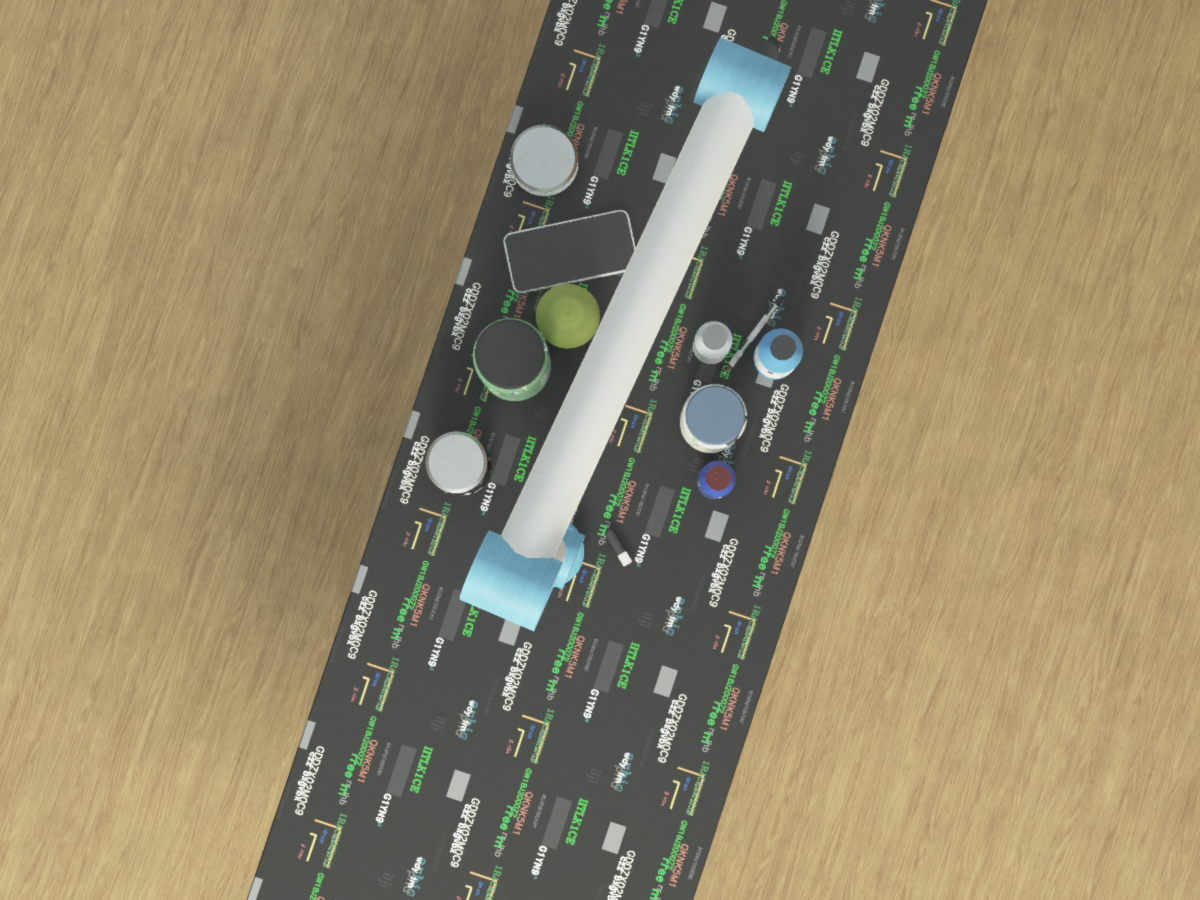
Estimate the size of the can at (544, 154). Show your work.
Actual size ≈ 8.7 cm
Endpoints: (544, 125), (544, 195)
Size in pixels = 195 - 125 = 70 px
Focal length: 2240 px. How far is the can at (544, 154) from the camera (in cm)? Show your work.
Distance from the camera = focal length × actual size / size in pixels = 2240 × 8.7 / 70 = 278.4 cm
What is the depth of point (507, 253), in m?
2.79
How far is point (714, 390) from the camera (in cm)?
267.0
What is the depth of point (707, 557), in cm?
278.2
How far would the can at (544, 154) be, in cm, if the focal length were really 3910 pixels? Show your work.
Distance from the camera = focal length × actual size / size in pixels = 3910 × 8.7 / 70 = 486.0 cm
